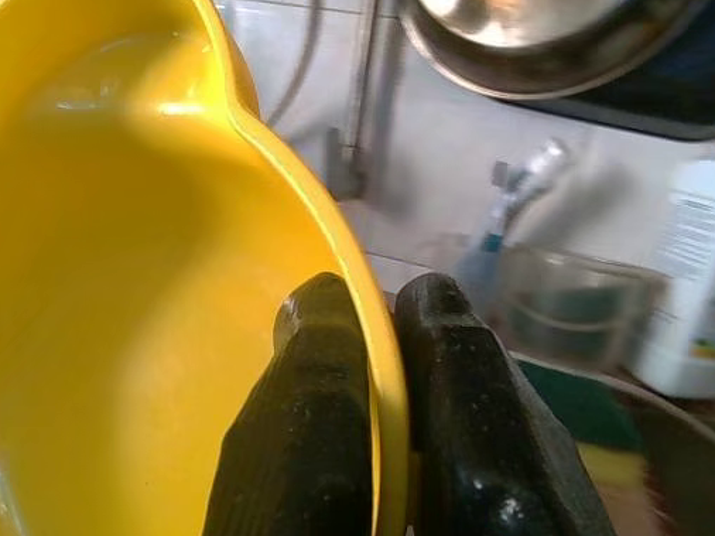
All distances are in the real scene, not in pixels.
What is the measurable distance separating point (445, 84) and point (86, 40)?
47.3 centimetres

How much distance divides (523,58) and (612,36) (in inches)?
2.60

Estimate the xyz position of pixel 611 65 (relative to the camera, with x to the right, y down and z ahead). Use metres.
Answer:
(0.201, -0.161, 0.468)

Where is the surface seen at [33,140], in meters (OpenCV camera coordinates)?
(-0.078, -0.031, 0.133)

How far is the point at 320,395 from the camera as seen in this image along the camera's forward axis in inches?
2.41

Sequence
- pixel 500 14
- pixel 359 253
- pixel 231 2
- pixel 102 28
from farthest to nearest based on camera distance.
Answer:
pixel 231 2 → pixel 500 14 → pixel 102 28 → pixel 359 253

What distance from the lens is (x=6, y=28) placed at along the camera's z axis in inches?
4.36

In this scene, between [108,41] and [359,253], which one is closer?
[359,253]

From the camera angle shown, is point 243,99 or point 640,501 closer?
point 243,99

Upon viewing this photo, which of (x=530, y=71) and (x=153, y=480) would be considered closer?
(x=153, y=480)

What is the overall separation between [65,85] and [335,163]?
42.5 cm

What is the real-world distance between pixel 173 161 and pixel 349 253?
7.0cm

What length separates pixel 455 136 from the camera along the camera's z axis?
562mm

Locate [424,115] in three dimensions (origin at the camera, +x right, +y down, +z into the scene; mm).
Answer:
(65, -149, 564)

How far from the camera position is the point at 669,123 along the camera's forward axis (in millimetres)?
502

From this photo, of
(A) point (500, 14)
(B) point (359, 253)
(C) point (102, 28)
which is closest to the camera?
(B) point (359, 253)

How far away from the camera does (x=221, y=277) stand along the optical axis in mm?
128

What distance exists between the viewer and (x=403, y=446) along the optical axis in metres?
0.07

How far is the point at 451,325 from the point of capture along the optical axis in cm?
7.4

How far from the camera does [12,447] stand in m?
0.14

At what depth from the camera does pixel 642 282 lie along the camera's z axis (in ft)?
1.58

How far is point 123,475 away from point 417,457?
9.6 cm

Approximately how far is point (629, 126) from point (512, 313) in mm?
201
